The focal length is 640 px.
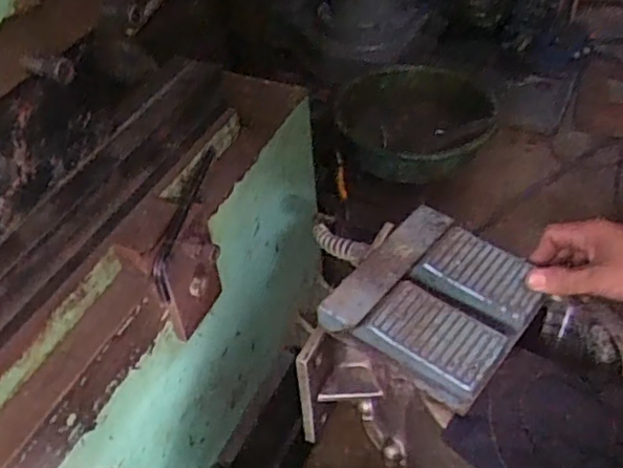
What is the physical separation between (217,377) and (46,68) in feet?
1.497

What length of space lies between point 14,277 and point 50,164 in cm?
9.8

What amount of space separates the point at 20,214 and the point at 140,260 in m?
0.130

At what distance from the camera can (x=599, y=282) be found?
0.533 metres

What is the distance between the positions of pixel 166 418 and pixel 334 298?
26.5 centimetres

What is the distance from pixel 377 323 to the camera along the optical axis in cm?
54.8

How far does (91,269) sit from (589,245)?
1.449ft

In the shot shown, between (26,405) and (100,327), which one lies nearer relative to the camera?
(26,405)

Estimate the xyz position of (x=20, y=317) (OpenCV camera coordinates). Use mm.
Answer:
(-236, 68, 522)

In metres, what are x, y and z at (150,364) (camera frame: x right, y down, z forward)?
(-0.161, 0.131, 0.644)

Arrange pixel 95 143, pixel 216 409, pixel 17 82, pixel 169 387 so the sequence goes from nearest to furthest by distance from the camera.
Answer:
pixel 17 82 → pixel 95 143 → pixel 169 387 → pixel 216 409

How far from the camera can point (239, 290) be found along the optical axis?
825 millimetres

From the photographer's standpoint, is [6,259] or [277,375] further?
[277,375]

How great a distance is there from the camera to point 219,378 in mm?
813

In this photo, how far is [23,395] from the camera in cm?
52.2

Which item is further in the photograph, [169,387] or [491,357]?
[169,387]

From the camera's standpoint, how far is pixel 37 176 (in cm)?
52.8

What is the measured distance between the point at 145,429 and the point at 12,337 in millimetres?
215

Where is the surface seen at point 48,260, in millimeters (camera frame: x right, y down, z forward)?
(-222, 23, 544)

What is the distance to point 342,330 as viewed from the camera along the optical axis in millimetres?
573

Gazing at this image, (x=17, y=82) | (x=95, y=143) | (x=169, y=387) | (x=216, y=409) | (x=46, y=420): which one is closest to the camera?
(x=17, y=82)

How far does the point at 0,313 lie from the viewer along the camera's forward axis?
50.6 centimetres

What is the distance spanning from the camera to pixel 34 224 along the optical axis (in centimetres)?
52.9
